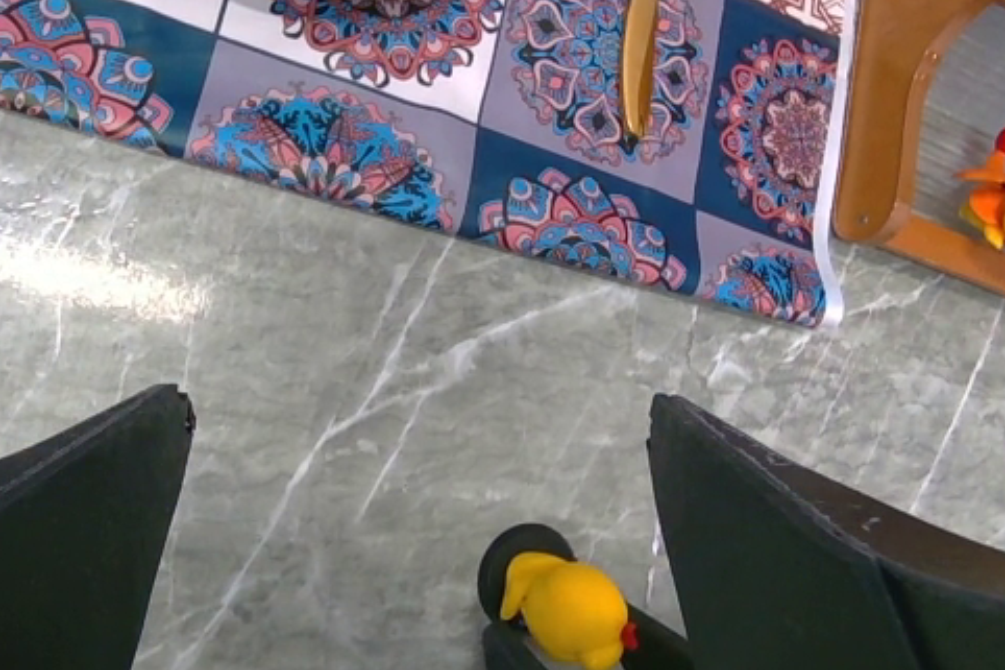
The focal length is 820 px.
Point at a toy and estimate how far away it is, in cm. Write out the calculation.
Position in the image: (570, 608)
Edges: (491, 545), (620, 658)
Span in pixels = √((620 - 491)² + (658 - 545)²) = 171 px
Real span ≈ 6.9 cm
Distance from the camera = focal length · real span / span in pixels = 820 · 6.9 / 171 = 33.1 cm
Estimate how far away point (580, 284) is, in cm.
37.5
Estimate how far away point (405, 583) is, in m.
0.335
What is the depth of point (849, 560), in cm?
7.5
